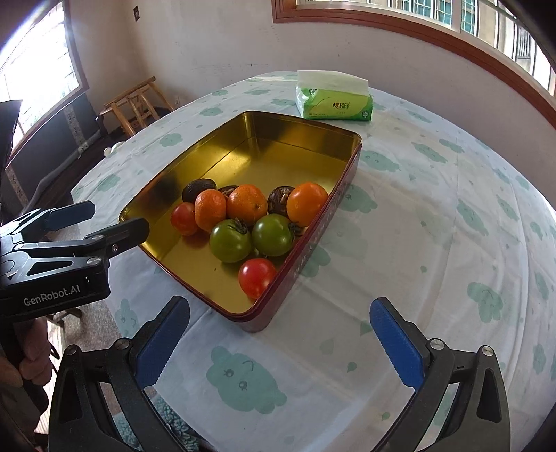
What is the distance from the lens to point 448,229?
199 mm

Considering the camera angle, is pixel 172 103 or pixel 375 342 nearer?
pixel 375 342

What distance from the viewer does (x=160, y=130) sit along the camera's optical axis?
1.280 feet

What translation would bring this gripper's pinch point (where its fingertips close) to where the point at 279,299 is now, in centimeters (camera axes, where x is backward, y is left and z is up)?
(-2.6, 0.1, -1.1)

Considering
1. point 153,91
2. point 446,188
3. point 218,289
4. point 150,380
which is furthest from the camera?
point 153,91

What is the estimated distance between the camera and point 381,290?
0.17 m

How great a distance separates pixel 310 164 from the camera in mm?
267

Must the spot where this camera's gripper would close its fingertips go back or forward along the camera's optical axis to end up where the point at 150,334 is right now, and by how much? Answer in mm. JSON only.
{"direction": "back", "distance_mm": 61}

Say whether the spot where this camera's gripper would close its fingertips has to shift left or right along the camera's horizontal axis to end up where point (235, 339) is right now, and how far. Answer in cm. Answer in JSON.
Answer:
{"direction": "left", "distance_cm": 3.6}

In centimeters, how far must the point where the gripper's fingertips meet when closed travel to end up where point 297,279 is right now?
5.6

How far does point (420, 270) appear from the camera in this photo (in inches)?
6.90

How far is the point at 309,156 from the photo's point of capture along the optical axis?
10.88 inches

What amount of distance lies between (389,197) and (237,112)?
34.7 cm

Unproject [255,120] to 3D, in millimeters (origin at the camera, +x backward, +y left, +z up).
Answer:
(-285, 36, 171)

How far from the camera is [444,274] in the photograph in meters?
0.17

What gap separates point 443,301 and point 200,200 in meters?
0.25

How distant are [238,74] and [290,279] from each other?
1.32 m

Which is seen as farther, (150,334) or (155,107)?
(155,107)

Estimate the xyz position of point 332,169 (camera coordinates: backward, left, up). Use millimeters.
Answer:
(-260, -68, 85)

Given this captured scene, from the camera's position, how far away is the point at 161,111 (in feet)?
5.58

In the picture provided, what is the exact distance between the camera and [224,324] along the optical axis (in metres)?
0.16

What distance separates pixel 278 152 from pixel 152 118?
137.3cm

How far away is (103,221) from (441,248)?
1.479 ft

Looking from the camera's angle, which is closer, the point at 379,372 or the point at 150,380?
the point at 150,380

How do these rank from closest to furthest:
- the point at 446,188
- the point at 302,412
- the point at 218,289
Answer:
the point at 302,412
the point at 218,289
the point at 446,188

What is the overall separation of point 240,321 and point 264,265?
0.05m

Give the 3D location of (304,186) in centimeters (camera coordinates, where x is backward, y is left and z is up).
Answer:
(-17.3, -2.1, 4.1)
